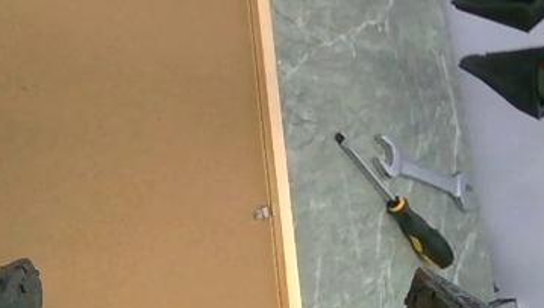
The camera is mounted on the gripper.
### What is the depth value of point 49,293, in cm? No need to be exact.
34 cm

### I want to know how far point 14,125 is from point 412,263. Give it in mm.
444 mm

